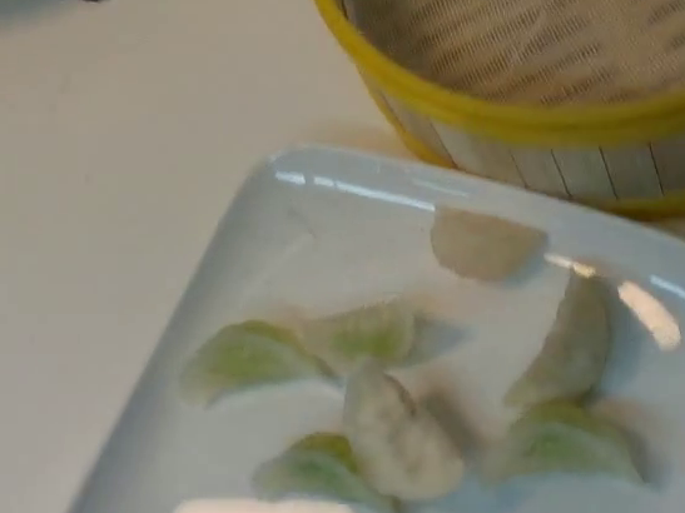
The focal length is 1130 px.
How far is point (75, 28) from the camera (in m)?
0.59
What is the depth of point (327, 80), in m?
0.53
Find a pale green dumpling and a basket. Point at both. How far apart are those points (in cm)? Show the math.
Pale green dumpling: pixel (254, 355), depth ≈ 46.1 cm
Basket: pixel (655, 155), depth ≈ 40.4 cm
Offset in the image plane ≈ 17.0 cm
Depth offset = 46.1 − 40.4 = 5.7 cm
Straight-line distance = √(offset in the image plane² + depth offset²) = √(17.0² + 5.7²) = 17.9 cm
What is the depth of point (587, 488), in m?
0.41
